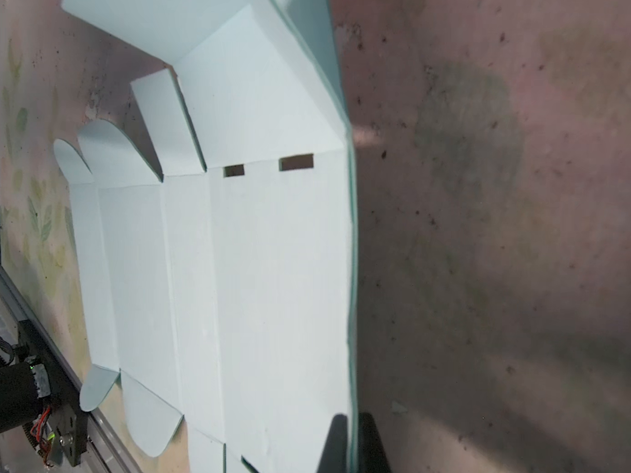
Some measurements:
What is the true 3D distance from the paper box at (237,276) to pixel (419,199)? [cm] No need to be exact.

Close to 9 cm.

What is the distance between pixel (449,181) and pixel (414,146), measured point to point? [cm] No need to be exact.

roughly 2 cm

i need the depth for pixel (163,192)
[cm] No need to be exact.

Its depth is about 19 cm.

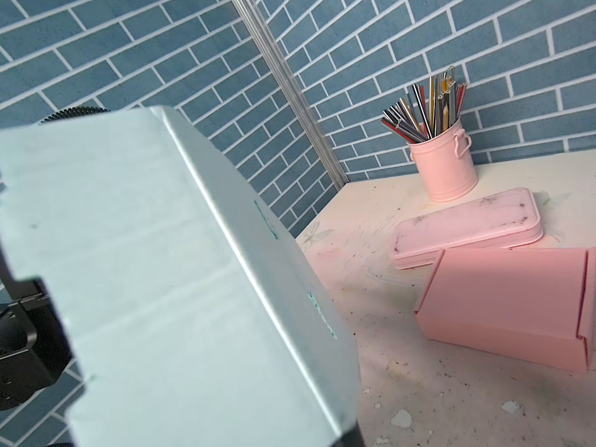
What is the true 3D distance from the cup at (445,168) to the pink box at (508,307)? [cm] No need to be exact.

Close to 29 cm.

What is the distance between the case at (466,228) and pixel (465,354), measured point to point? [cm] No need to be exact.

roughly 17 cm

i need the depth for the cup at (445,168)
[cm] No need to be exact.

Its depth is about 50 cm.

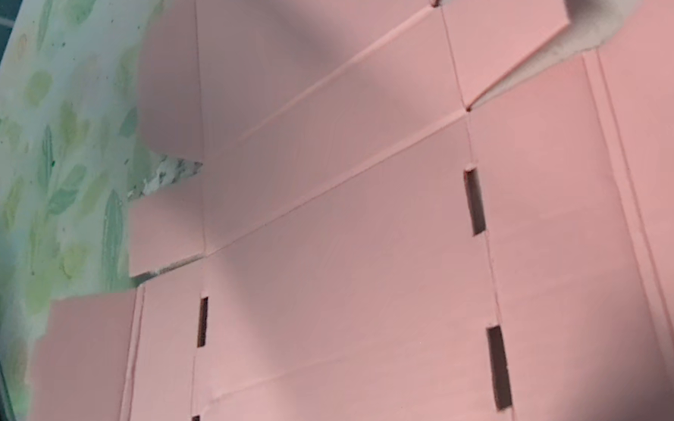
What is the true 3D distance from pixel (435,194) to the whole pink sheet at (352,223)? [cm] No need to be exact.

Close to 4 cm.

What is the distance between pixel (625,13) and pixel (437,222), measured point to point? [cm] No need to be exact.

roughly 8 cm

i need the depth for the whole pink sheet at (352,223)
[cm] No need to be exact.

Its depth is about 18 cm.

